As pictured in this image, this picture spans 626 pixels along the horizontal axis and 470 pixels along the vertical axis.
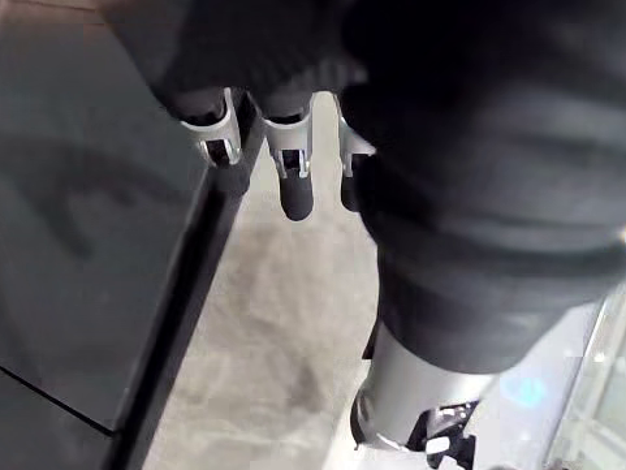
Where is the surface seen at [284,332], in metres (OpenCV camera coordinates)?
(-0.023, 0.080, 0.316)

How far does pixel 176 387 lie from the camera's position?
0.342 m

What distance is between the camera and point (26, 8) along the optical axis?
47.9 centimetres

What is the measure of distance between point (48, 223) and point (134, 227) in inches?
4.14

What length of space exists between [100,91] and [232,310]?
0.854ft

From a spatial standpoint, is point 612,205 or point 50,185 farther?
point 50,185

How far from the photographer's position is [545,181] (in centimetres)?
5.9

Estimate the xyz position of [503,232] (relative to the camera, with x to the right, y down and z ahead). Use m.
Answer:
(0.034, 0.000, 0.068)

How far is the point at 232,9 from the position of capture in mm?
67

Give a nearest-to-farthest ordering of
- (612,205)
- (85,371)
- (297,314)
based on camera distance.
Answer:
(612,205) < (297,314) < (85,371)

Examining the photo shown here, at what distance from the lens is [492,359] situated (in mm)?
96

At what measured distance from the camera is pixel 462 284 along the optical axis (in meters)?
0.075

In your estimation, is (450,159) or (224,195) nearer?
(450,159)

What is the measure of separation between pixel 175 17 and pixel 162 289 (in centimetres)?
32.2

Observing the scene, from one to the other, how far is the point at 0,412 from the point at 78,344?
0.117 metres

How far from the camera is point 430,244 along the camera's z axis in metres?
0.073

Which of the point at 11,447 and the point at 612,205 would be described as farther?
the point at 11,447

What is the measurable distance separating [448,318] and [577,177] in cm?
4.1

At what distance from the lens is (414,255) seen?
0.251ft

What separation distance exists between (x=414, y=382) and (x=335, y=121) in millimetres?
257

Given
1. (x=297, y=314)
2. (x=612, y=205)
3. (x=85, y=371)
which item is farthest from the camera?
(x=85, y=371)

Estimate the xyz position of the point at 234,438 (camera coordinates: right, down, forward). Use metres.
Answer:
(-0.063, 0.166, 0.316)

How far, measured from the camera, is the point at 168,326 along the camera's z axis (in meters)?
0.353
